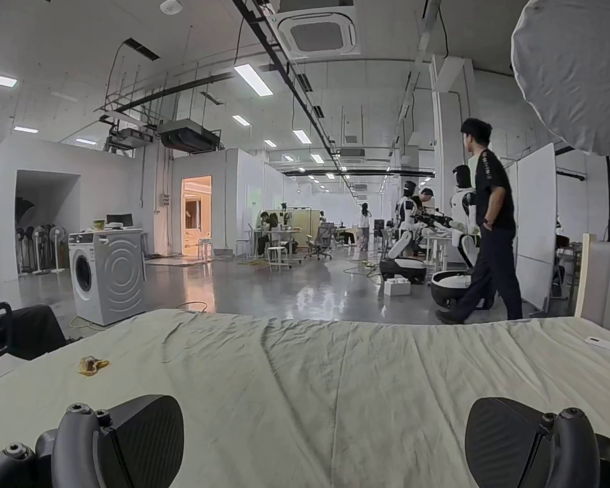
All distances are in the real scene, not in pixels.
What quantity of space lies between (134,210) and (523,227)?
28.025 feet

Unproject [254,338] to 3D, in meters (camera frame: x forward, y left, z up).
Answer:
(0.840, 0.167, -0.300)

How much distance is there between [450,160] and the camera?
17.454 ft

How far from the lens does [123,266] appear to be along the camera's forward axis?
86.06 inches

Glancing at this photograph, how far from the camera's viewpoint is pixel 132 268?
2.279 m

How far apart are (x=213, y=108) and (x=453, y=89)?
20.465 feet

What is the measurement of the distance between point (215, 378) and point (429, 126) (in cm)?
764.6

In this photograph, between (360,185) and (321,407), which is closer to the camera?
(321,407)

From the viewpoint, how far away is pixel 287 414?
452 millimetres

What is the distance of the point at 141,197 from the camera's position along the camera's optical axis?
680.7 cm

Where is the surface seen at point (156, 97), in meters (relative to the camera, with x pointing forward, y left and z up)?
(4.901, 3.233, 3.208)

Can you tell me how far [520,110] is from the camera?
16.724ft

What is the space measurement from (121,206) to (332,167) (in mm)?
6046

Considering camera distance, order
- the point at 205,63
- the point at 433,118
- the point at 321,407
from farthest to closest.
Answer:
1. the point at 433,118
2. the point at 205,63
3. the point at 321,407

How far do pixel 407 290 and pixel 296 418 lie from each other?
3109 mm

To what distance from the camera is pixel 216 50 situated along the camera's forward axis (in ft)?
15.127

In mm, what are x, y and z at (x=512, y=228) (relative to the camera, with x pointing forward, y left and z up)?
(1734, -1604, 157)

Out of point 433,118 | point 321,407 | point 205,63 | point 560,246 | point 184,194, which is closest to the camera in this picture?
point 321,407

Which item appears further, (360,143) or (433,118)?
(360,143)

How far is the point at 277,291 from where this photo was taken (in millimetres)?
3763

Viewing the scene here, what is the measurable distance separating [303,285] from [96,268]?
282.1 cm

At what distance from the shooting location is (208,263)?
6275mm

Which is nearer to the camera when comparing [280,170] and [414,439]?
[414,439]
